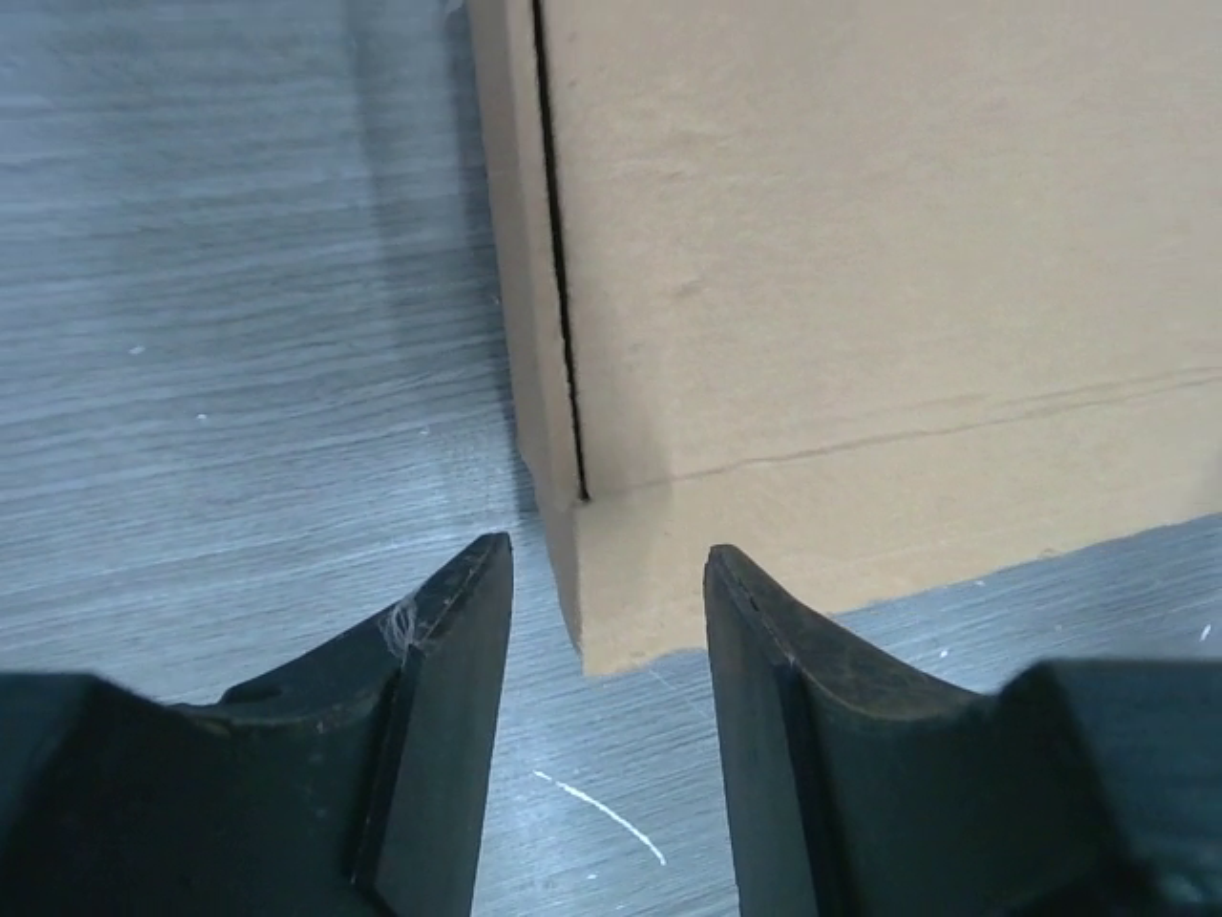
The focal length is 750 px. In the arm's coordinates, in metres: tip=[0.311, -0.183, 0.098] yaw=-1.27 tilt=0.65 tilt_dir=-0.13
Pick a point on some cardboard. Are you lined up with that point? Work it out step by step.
Cardboard: pixel (863, 268)
Spot straight below the gripper: (598, 544)
Gap right in the picture ~ 0.065 m
Gap up in the picture ~ 0.053 m
Picture right, in the arm's axes = (cos(yaw), sin(yaw)) = (cos(-1.27), sin(-1.27)) = (0.296, -0.955)
Picture up, in the arm's axes = (-sin(yaw), cos(yaw)) = (0.955, 0.296)
Move = gap right * picture right + gap up * picture up = 0.065 * (0.296, -0.955) + 0.053 * (0.955, 0.296) = (0.070, -0.046) m
Goal = tip + move = (0.311, -0.183) + (0.070, -0.046) = (0.381, -0.229) m
Length of the move = sqrt(0.070**2 + (-0.046)**2) = 0.084 m
Lined up (within 0.02 m)? 0.084 >= 0.02, so no
